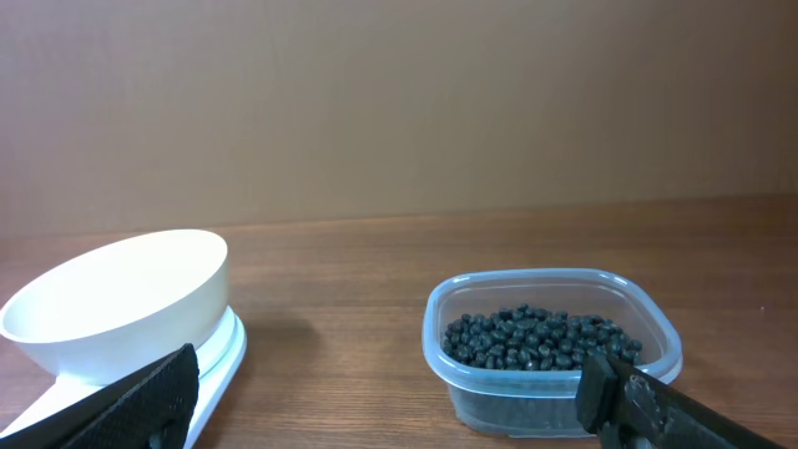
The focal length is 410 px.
Question: Compute the distance between the fingertips and the white scale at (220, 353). Give it in centimetres. Tell me briefly.
Answer: 30 cm away.

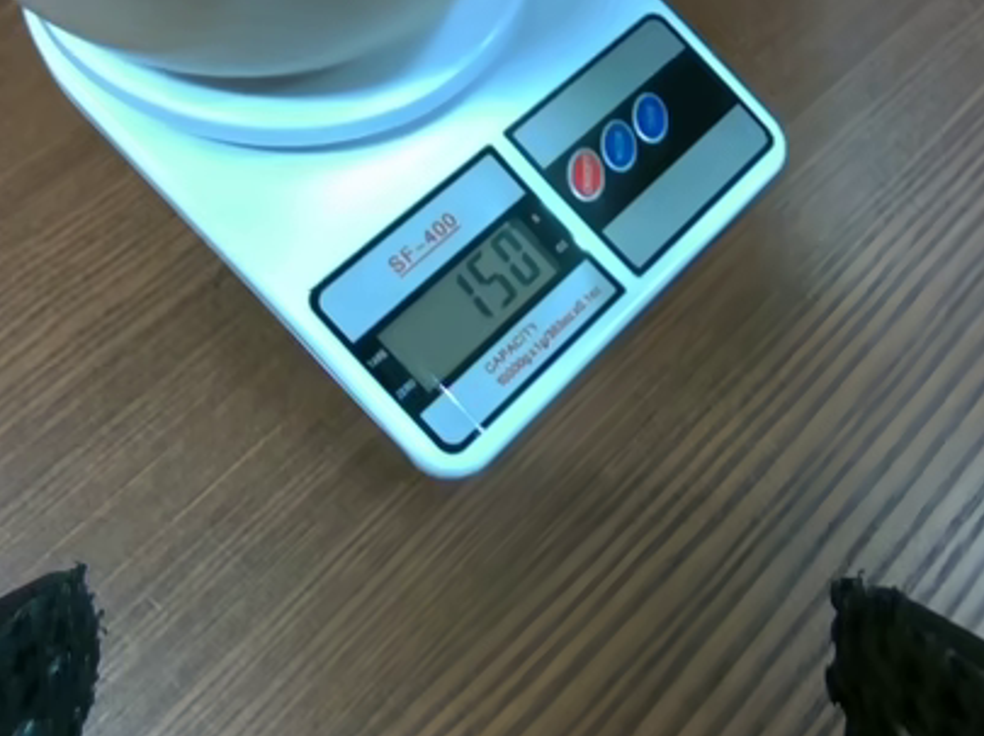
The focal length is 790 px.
Question: Compute the distance between the fingertips and the display. Give it in centimetres. Tell me briefly.
Answer: 13 cm away.

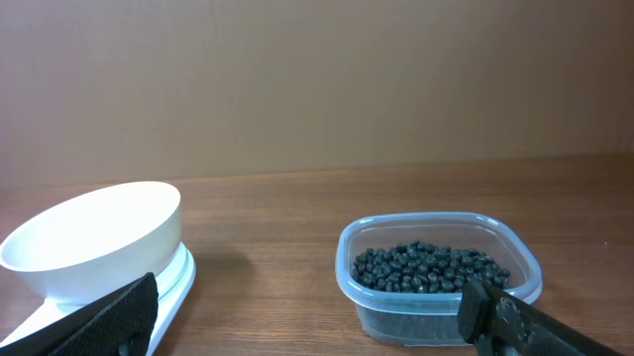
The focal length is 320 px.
Question: Compute the distance between the fingertips and the white bowl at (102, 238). Give it in centimetres. Tell me briefly.
Answer: 41 cm away.

